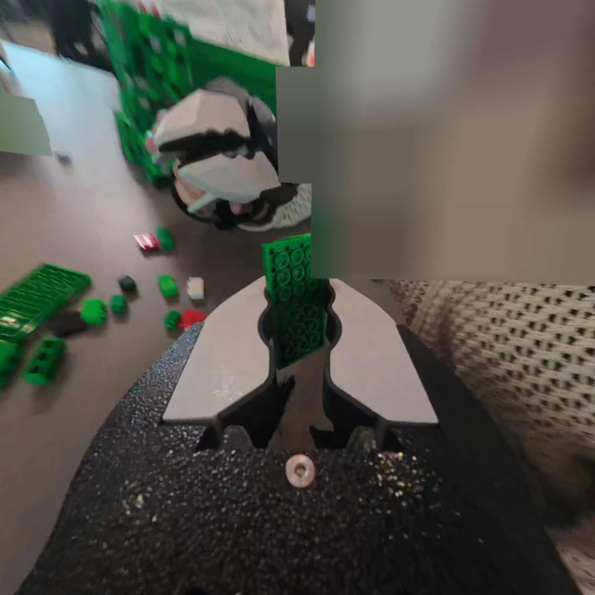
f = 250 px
Of the point at (59, 40) and the point at (201, 353), nearest the camera position is the point at (201, 353).
Of the point at (25, 562) and the point at (538, 485), the lower depth value goes to the point at (25, 562).
Looking at the point at (101, 113) and the point at (1, 390), the one further back is the point at (101, 113).
The scene depth at the point at (580, 553) is 18.8 cm.
As the crow flies, the point at (101, 113) to the point at (580, 553) is 75.2 cm.
The point at (201, 353) lies at a distance from the point at (59, 40) of about 221.6 cm.
Straight-line distance, the point at (1, 390) to the point at (25, 562): 8.3 cm.
